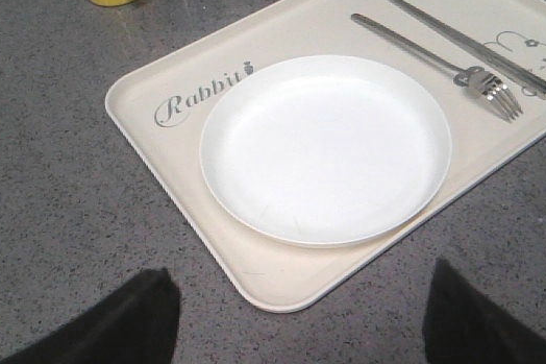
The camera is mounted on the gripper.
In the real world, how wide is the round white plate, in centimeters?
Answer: 18.2
